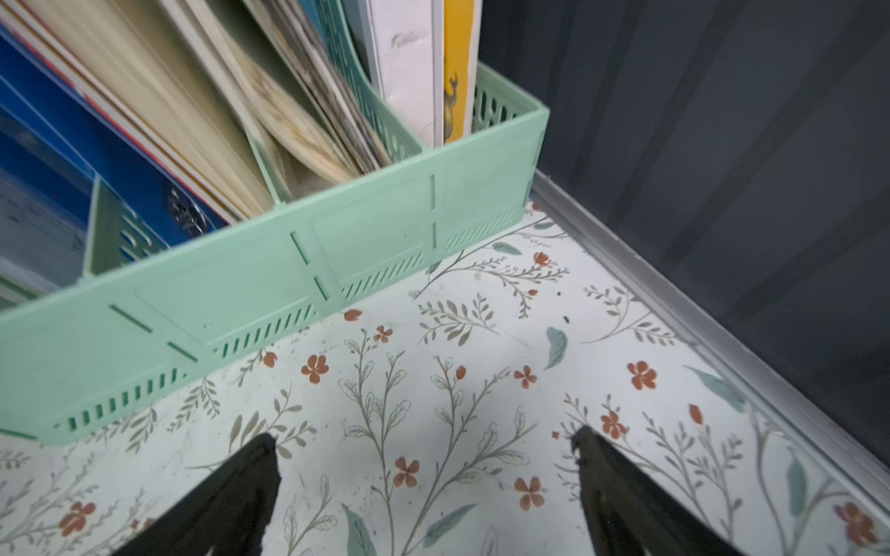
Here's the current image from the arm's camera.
<question>The gripper needs to line up with the mint-green file organizer at (x=270, y=288); what side-to-side move does that take in centimetres? Answer in a sentence.</question>
<answer>Compared with the fingertips, the mint-green file organizer at (x=270, y=288) sits off to the side by 9.6 cm left.</answer>
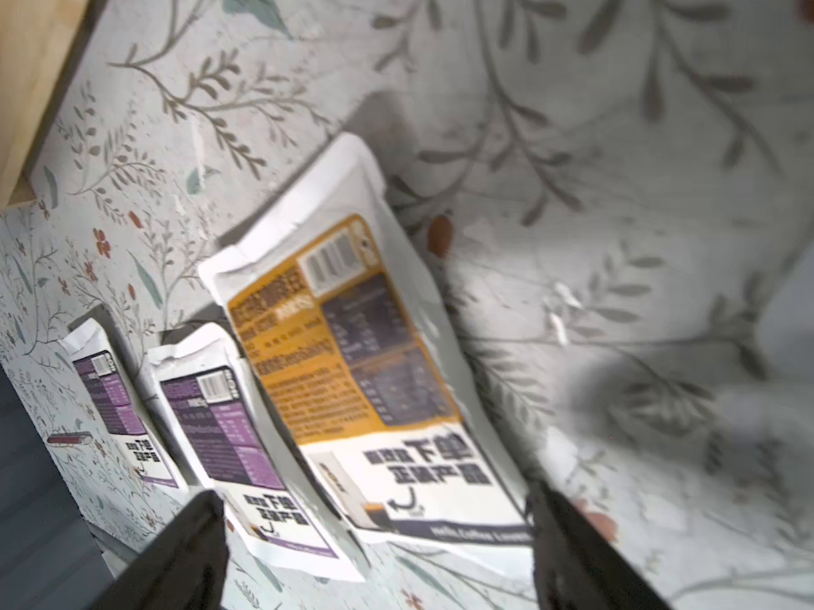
<question>The gripper needs to line up with the orange-labelled bag at (x=352, y=354); what side-to-side move does that take in centimetres? Answer in a sentence.</question>
<answer>Compared with the fingertips, the orange-labelled bag at (x=352, y=354) sits off to the side by 1.0 cm left.</answer>
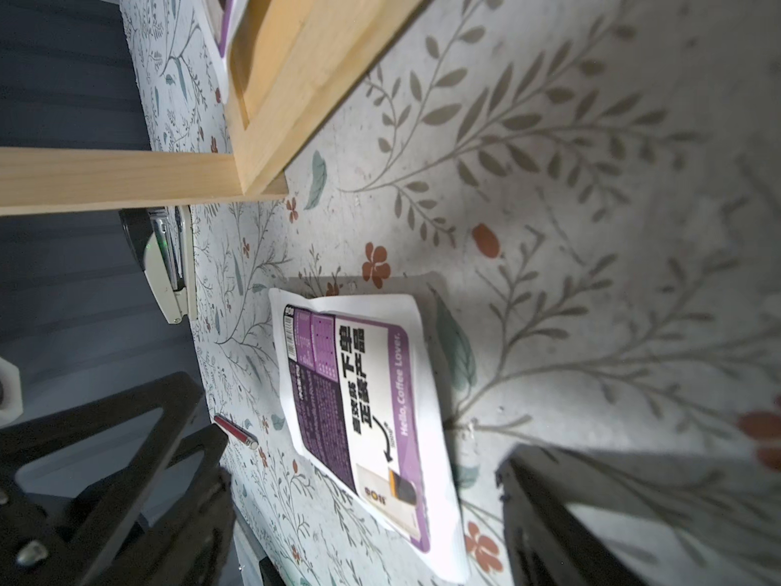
<question>The gripper needs to line up with the bag at (x=362, y=409); what side-to-side move does that take in centimetres? Answer in a sentence.</question>
<answer>Compared with the fingertips, the bag at (x=362, y=409) sits off to the side by 0.5 cm left.</answer>
